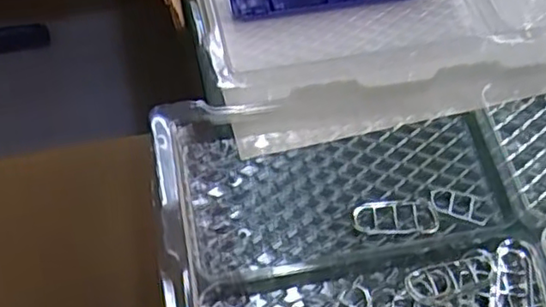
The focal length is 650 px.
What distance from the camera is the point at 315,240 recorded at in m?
0.393

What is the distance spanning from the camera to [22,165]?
565 mm

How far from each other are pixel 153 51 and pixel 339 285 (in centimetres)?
57.9

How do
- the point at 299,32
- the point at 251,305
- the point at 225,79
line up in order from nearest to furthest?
the point at 251,305 < the point at 225,79 < the point at 299,32

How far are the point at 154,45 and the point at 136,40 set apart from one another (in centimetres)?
2.8

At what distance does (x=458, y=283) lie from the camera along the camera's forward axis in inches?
14.64

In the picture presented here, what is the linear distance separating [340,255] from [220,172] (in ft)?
0.301

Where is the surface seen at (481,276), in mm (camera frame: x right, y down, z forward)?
(120, 71, 371)

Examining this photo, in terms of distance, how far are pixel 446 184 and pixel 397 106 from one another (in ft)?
0.204

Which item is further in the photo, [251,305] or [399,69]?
[399,69]

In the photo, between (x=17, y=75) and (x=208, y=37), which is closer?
(x=208, y=37)

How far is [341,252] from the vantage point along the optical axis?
38.7 centimetres

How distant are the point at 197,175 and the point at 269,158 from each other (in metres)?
0.048

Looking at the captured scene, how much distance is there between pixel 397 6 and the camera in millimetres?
492

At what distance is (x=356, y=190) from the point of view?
41.1 centimetres

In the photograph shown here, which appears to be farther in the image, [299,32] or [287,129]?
[299,32]

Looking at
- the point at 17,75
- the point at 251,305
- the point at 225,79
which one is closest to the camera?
the point at 251,305

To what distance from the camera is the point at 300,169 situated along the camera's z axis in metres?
0.418

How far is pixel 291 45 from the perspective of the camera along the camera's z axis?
1.556ft

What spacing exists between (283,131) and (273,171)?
0.028 metres

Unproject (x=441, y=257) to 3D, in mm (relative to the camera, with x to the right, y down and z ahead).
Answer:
(100, 62, 382)

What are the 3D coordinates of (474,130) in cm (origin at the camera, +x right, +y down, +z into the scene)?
(13.7, -1.5, 43.5)

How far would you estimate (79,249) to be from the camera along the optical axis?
608mm
